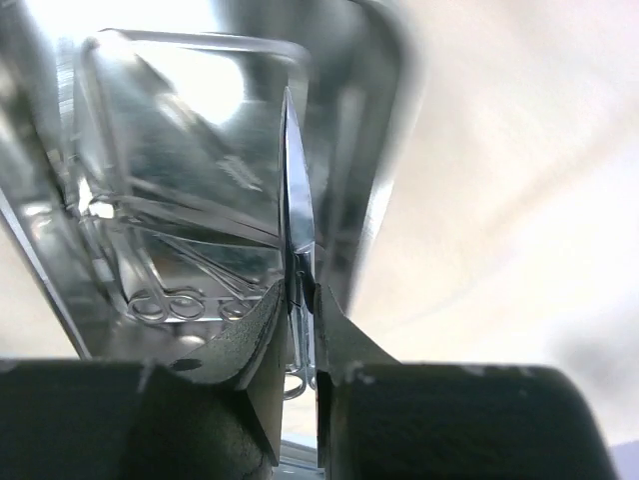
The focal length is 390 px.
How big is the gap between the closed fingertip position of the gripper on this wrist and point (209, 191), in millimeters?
97

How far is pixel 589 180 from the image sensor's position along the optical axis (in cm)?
24.4

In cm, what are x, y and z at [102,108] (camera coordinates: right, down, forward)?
(-9.8, -6.2, 17.7)

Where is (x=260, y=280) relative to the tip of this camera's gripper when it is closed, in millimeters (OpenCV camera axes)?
(-34, 7, 119)

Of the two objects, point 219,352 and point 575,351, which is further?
point 575,351

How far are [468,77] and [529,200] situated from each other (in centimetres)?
10.2

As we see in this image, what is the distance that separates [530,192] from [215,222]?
196 mm

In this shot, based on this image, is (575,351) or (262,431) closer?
(262,431)

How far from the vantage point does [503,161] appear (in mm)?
226

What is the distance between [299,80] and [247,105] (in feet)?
0.089

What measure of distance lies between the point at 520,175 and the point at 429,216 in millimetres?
58

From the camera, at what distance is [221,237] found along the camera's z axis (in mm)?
239

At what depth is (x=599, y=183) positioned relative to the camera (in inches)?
9.70

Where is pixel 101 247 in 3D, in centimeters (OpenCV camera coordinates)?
(-12.8, 0.2, 23.2)

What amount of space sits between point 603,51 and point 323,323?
0.648ft

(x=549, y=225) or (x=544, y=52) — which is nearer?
(x=544, y=52)

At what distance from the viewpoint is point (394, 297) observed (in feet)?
0.996

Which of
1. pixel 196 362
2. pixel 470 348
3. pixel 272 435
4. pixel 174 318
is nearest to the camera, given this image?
pixel 196 362

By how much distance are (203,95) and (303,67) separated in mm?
48

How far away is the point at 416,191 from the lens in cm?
23.4

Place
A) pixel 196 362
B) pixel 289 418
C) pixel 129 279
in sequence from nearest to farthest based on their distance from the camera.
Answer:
pixel 196 362
pixel 129 279
pixel 289 418

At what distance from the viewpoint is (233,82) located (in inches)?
6.98

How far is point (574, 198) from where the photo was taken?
0.253 metres

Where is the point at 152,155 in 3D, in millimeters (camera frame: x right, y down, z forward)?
(-83, -45, 197)

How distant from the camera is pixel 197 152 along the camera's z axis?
7.82 inches

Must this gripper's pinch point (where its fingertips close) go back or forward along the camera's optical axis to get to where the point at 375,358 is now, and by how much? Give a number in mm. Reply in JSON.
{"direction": "back", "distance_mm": 71}

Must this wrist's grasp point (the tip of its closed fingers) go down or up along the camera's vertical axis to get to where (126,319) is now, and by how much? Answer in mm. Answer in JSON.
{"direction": "down", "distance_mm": 37}
